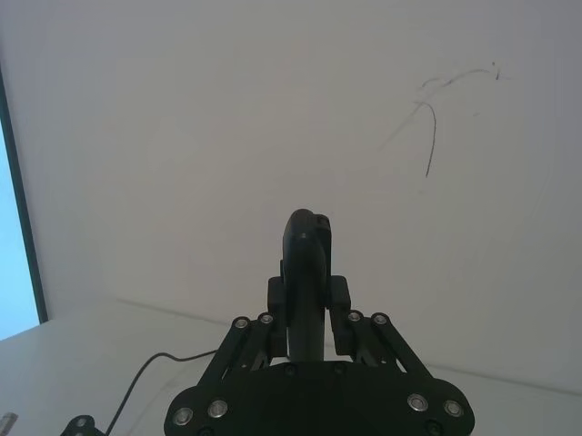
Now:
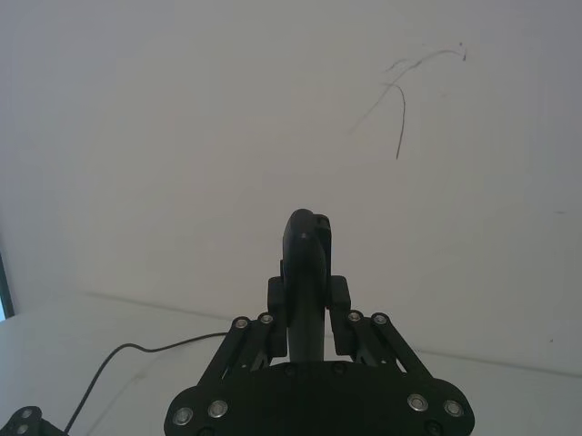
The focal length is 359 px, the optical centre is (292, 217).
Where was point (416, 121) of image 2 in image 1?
[447, 139]
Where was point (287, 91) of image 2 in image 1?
[318, 108]
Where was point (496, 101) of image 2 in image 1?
[529, 120]
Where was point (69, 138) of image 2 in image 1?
[104, 152]
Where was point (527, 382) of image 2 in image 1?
[562, 405]
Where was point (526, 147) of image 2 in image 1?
[561, 166]
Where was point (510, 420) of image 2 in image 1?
out of view
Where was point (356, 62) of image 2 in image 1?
[387, 81]
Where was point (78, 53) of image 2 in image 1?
[115, 71]
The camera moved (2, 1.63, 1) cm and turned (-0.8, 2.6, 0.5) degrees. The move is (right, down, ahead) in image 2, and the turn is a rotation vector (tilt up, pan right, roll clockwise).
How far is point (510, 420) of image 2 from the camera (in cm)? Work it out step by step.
Match in image 1: out of view, so can't triangulate
Depth by eye: about 45.3 cm
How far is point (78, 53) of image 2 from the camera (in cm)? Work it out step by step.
Match in image 1: (115, 71)
Lens distortion: small
Corrected for the turn = (115, 71) rotated by (0.8, -2.6, -0.5) degrees = (92, 63)
Shift in x = 92 - 78 = 14 px
Pixels from centre = 92 - 292 = -200 px
Depth = (focal length * move right - pixels from centre * move ahead) / shift = (359 * 2 - (-200) * 1) / 14 = (718 - (-200)) / 14 = 918 / 14 = 65.6 cm
